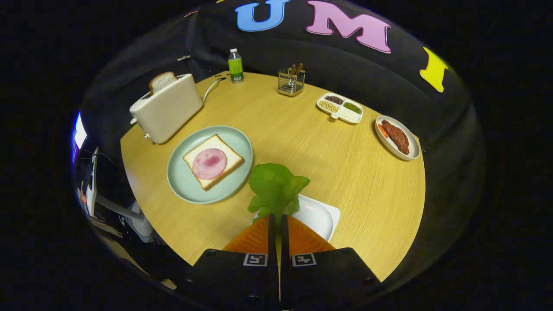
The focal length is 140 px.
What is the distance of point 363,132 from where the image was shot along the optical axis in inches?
14.50

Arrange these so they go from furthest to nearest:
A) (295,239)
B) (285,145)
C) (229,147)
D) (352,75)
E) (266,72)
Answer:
(266,72) → (352,75) → (285,145) → (229,147) → (295,239)

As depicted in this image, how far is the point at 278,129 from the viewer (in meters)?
0.374

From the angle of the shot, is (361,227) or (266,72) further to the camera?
(266,72)

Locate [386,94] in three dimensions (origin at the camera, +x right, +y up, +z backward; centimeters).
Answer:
(44.9, 32.4, -40.5)

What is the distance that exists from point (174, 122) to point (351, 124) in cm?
53.4

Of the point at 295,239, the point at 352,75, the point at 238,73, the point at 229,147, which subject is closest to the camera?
the point at 295,239

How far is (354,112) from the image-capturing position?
1.294ft

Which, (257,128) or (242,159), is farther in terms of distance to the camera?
(257,128)

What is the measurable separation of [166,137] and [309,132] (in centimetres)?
41.7

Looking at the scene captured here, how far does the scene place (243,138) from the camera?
310 millimetres

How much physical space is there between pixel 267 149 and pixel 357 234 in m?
0.293

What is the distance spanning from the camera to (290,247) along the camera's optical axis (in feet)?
0.283

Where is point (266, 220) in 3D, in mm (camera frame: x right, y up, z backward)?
(-14, -69, -134)

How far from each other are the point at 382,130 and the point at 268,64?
633 mm

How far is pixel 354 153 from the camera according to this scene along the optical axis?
325 millimetres

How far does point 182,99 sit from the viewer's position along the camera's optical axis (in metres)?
0.304

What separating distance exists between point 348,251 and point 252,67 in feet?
2.938

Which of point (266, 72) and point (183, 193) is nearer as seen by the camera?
point (183, 193)

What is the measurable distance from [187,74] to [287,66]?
18.46 inches

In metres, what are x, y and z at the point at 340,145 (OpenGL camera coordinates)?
(0.155, 0.045, -0.340)

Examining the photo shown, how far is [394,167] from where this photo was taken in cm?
29.3

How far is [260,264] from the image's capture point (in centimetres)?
6.0
